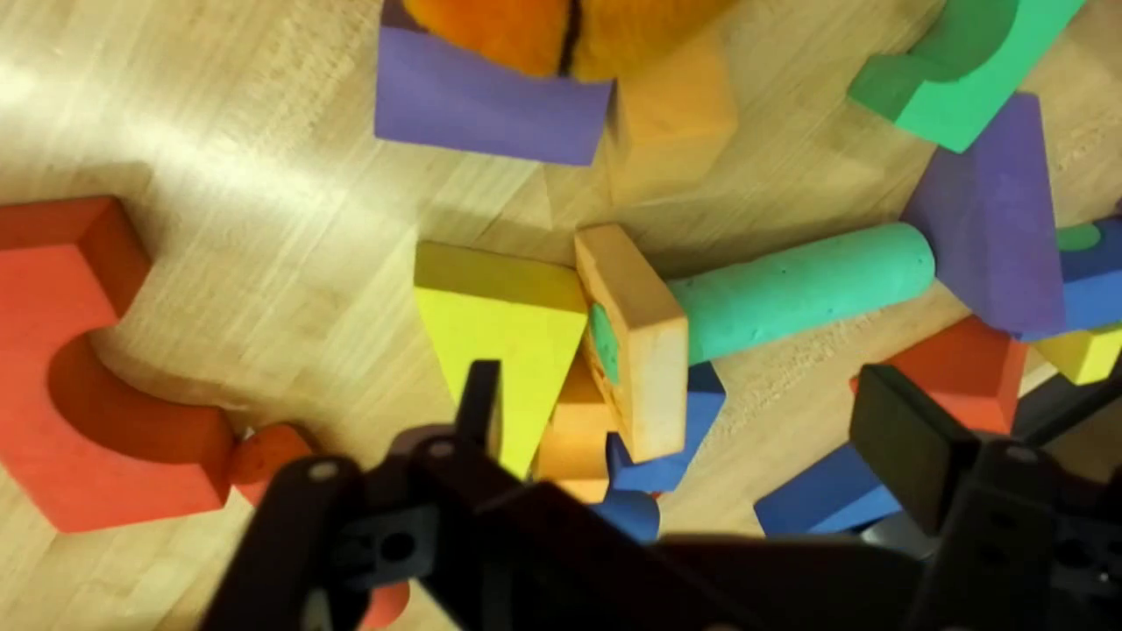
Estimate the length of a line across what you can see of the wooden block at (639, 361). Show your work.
Actual size ≈ 9.5 cm
Edges: (626, 233), (649, 459)
Size in pixels = √((649 − 626)² + (459 − 233)²) = 227 px
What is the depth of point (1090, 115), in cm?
29.5
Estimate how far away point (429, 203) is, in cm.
27.1
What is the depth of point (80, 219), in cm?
23.3
